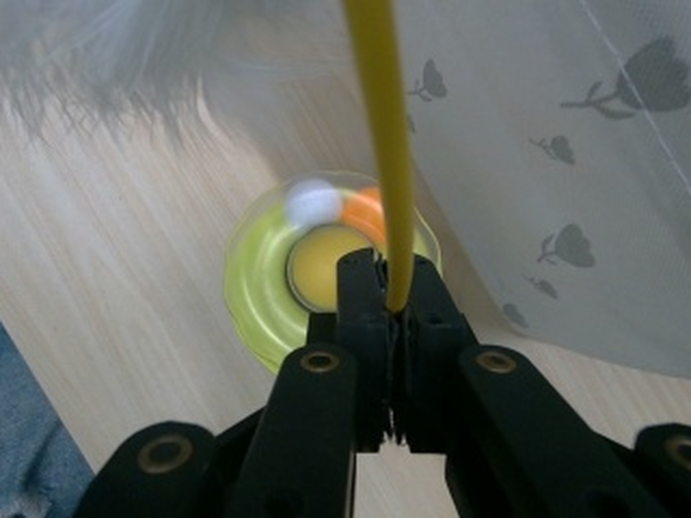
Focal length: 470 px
Looking at this photo, is point <610, 268> farther from the camera than point <633, 393>? Answer in JSON.
=> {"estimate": false}
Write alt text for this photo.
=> A black gripper holds a yellow stick above a round green dish on a pale wood-grain surface.
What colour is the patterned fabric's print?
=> Grey
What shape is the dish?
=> Round
Work out how far the point at <100, 55> is from the camera's viewpoint. I need it in meters. Answer in JSON.
=> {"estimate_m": 0.284}
